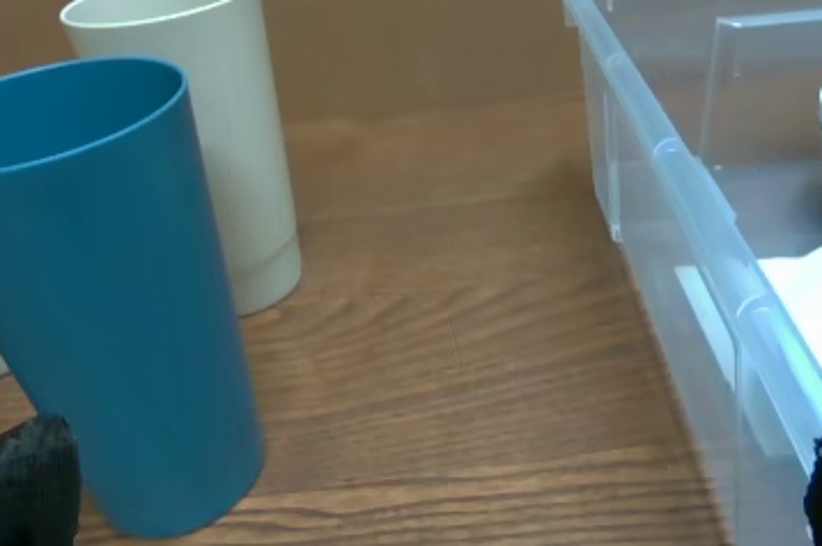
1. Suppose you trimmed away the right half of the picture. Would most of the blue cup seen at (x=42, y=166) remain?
yes
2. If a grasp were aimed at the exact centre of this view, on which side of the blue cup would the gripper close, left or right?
right
